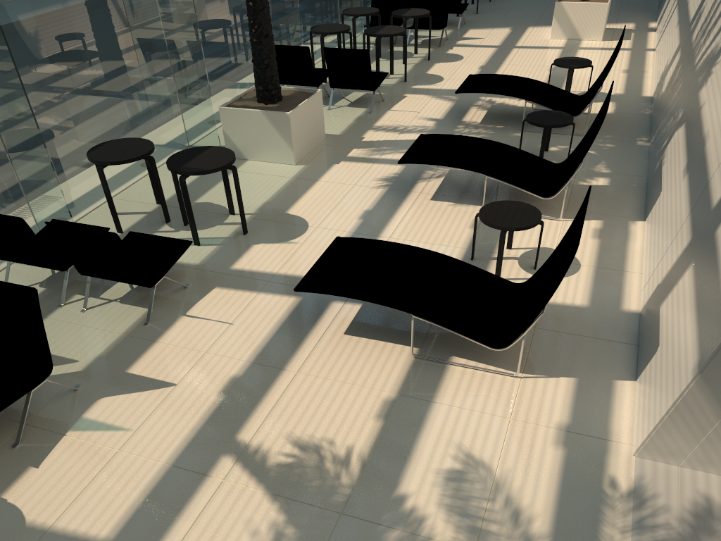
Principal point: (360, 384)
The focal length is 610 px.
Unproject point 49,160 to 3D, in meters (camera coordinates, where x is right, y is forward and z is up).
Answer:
(-2.93, 5.79, 2.11)

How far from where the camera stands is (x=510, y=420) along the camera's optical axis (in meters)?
4.27

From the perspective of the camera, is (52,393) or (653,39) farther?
(653,39)

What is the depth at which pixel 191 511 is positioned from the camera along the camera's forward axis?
3780mm

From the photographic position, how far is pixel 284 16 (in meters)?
9.73

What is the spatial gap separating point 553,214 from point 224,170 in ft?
11.6

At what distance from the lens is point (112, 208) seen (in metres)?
6.44

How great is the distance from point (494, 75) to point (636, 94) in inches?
93.7

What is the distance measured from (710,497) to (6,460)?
14.9 feet

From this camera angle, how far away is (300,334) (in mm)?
5119

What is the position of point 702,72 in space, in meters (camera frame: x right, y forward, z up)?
(3.60, 6.47, 3.29)

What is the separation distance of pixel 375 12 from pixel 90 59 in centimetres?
650

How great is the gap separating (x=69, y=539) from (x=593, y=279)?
471cm

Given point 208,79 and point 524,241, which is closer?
point 524,241

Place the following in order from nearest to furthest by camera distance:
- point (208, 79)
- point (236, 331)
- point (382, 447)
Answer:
point (382, 447), point (236, 331), point (208, 79)

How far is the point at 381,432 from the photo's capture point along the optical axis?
4.23m

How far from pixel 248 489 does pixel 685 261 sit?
350 cm

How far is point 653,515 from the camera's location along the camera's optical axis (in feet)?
11.9

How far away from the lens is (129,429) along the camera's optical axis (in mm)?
4345

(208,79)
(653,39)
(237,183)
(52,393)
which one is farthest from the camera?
(653,39)

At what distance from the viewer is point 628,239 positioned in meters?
6.13

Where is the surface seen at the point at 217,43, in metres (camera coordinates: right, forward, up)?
(-2.01, 8.65, 4.81)

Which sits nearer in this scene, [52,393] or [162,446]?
[162,446]
